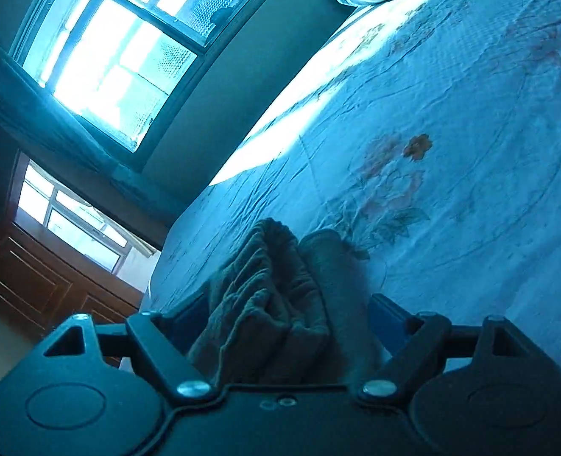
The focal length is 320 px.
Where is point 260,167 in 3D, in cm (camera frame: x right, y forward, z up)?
(-4.3, 68.1, 13.1)

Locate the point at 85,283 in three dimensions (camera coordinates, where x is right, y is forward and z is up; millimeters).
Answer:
(-1592, 2203, -456)

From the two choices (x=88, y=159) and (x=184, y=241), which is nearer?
(x=184, y=241)

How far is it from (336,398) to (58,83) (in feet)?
7.65

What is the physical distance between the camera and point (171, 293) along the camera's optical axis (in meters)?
0.77

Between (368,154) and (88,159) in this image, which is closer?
(368,154)

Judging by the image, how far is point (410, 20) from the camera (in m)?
0.44

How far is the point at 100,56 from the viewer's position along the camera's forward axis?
5.209 feet

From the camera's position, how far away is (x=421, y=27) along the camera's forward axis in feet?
1.28

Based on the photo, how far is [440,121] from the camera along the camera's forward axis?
23.4 centimetres

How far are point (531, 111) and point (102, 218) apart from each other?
4193 millimetres

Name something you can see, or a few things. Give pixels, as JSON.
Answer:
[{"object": "pants", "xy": [266, 301]}]

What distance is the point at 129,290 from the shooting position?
2.48 meters

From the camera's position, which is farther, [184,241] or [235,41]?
[235,41]

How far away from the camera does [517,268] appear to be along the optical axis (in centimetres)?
11.9

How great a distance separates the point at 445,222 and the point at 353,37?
741mm

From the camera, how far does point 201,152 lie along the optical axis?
1746 mm

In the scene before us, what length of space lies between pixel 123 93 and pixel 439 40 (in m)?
1.99
